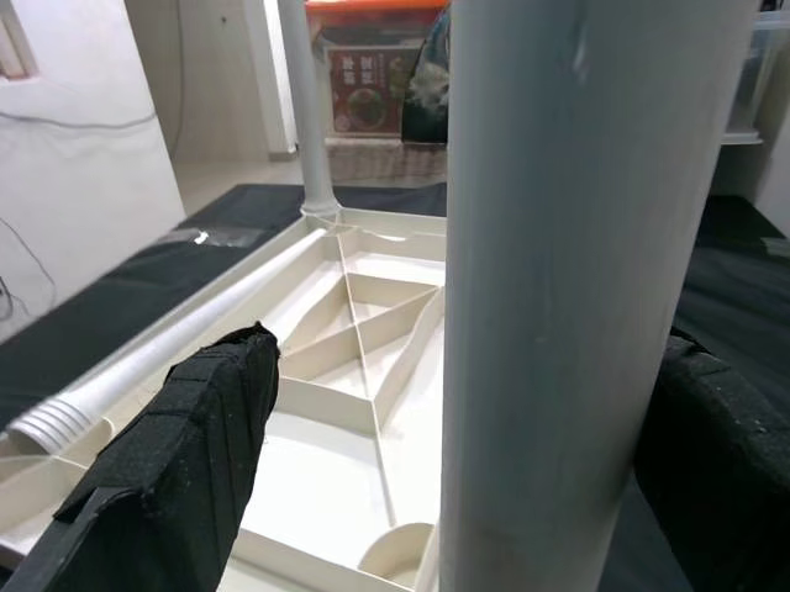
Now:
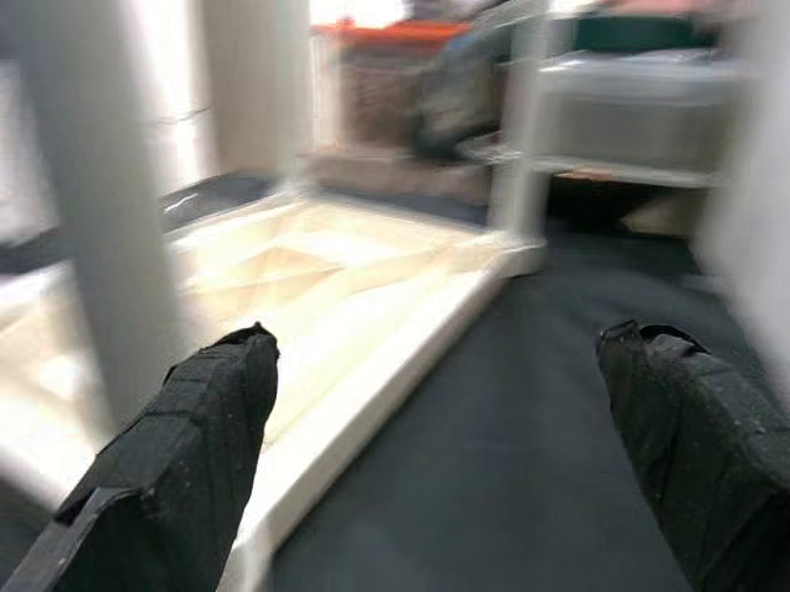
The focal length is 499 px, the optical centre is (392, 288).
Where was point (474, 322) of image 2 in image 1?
hidden
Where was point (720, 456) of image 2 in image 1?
on the gripper
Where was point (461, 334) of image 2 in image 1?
hidden
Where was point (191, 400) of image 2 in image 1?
on the gripper
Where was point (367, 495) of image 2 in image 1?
out of view
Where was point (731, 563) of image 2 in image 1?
on the gripper
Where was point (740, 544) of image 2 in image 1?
on the gripper
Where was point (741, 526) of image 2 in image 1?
on the gripper
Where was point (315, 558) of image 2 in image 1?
out of view
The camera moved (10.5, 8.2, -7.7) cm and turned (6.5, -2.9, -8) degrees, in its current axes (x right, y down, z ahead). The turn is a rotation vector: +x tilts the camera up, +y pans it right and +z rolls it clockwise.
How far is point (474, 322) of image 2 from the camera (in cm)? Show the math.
In image 1: hidden, so can't triangulate
Estimated depth: about 50.5 cm
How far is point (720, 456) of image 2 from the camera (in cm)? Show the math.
In image 1: it moves with the camera, so can't triangulate
Estimated depth: about 6.6 cm
